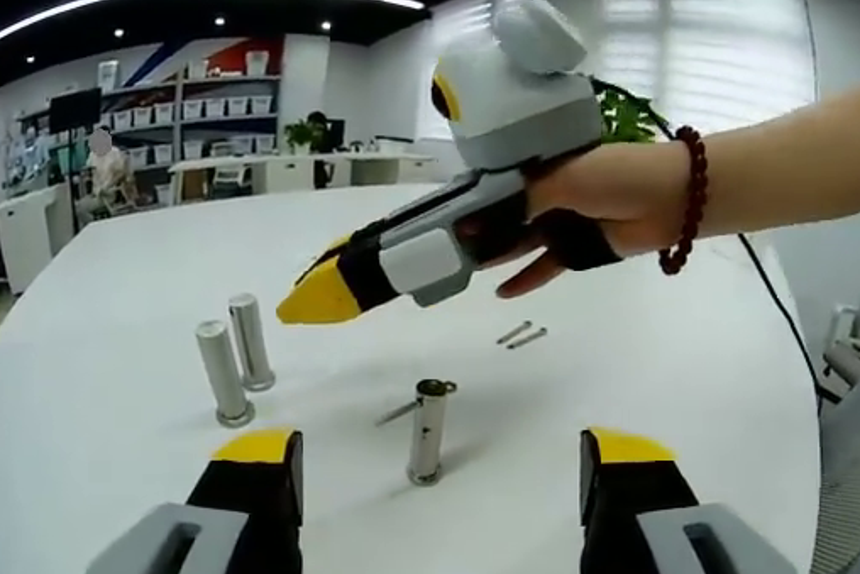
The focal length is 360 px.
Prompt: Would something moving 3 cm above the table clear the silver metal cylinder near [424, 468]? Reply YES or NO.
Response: NO

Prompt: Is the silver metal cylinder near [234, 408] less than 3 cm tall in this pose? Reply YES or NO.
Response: NO

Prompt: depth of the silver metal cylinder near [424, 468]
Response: approximately 16.2 cm

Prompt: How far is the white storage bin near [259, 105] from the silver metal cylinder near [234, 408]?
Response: approximately 537.9 cm

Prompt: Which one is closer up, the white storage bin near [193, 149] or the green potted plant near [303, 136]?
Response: the green potted plant

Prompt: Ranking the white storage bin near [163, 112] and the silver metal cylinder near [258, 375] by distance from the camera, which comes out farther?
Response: the white storage bin

